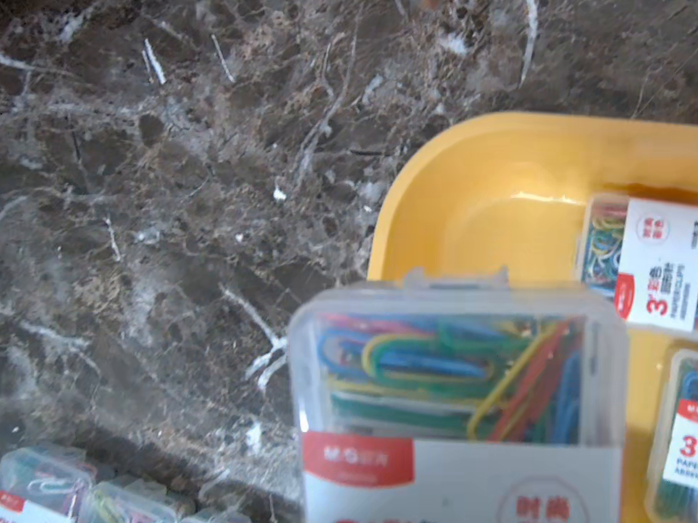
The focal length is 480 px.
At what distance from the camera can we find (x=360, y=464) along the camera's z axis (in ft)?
0.244

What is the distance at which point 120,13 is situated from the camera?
1.037 feet

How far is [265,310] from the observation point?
0.901ft

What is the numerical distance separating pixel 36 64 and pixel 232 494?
260mm

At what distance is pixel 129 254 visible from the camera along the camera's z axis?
1.012 feet

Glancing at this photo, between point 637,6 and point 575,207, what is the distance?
0.307 feet

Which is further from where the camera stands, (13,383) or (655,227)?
(13,383)

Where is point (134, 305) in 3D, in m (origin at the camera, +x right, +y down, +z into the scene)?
(-0.115, 0.024, 0.306)

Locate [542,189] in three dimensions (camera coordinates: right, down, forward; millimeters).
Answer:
(90, -31, 210)

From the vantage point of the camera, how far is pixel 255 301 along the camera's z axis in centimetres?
27.7

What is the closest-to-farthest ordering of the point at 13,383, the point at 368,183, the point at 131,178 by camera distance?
the point at 368,183
the point at 131,178
the point at 13,383

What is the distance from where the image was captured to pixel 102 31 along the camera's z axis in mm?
321

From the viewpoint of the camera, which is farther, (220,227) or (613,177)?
(220,227)

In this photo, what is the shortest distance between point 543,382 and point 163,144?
280 mm

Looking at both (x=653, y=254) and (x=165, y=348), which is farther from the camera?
(x=165, y=348)

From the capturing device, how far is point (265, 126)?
0.914 ft

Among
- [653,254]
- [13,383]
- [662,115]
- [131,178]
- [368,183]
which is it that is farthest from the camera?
[13,383]

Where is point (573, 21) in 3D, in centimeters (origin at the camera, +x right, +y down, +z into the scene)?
(10.8, -10.9, 21.7)

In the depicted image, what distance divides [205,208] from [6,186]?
132mm

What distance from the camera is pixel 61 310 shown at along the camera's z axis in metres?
0.325

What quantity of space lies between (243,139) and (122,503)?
18.8 centimetres

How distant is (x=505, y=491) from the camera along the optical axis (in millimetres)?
66
